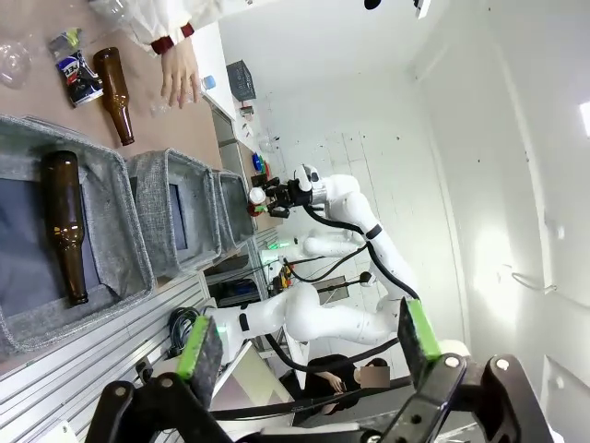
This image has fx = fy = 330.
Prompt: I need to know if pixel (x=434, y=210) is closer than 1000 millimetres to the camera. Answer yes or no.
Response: No

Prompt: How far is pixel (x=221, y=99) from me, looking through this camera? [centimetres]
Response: 152.1 centimetres

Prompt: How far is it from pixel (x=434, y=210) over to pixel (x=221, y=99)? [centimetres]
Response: 272.9 centimetres

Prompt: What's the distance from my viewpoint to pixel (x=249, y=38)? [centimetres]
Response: 238.6 centimetres

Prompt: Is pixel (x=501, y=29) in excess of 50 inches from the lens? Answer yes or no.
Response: Yes

